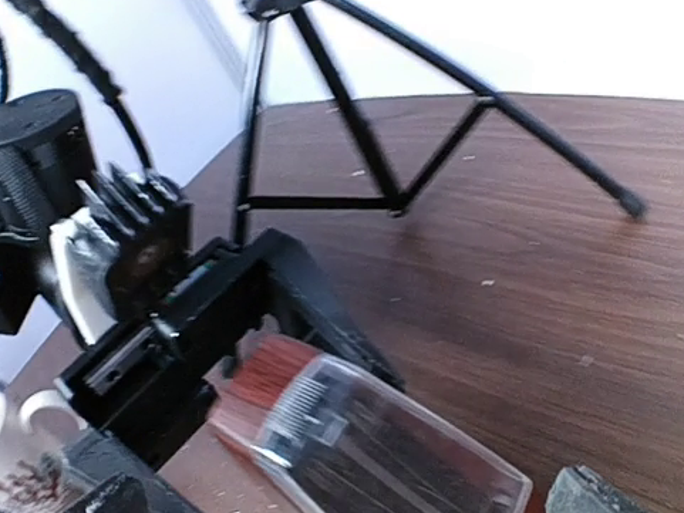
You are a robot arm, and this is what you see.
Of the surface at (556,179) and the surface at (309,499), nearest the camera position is the surface at (309,499).
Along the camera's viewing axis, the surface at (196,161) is 0.88 m out.
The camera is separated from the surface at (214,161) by 0.81 m.
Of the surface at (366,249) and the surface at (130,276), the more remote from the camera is the surface at (366,249).
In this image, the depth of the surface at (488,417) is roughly 0.30 m.
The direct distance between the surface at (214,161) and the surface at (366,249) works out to 0.45 m.
